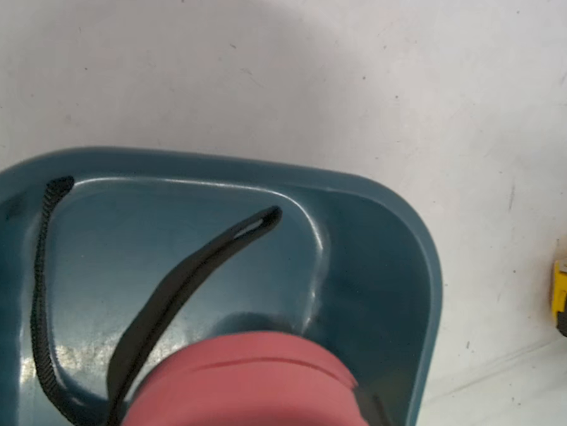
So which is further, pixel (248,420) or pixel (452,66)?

pixel (452,66)

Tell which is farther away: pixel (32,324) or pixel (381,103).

pixel (381,103)

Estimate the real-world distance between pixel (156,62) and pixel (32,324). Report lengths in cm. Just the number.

10.8

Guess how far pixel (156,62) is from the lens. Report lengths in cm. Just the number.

15.7

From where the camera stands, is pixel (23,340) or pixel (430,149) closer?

pixel (23,340)

